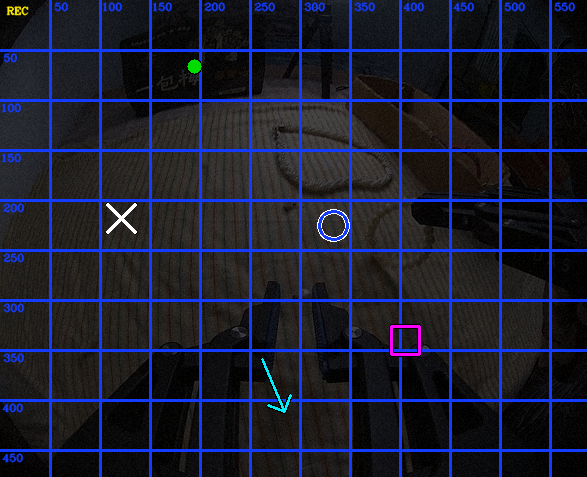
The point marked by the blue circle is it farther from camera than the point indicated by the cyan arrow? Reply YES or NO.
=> YES
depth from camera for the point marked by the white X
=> 170 millimetres
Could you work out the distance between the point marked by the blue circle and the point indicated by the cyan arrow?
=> 154 millimetres
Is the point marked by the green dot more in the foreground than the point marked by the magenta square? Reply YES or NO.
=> NO
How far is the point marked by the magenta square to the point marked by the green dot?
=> 436 millimetres
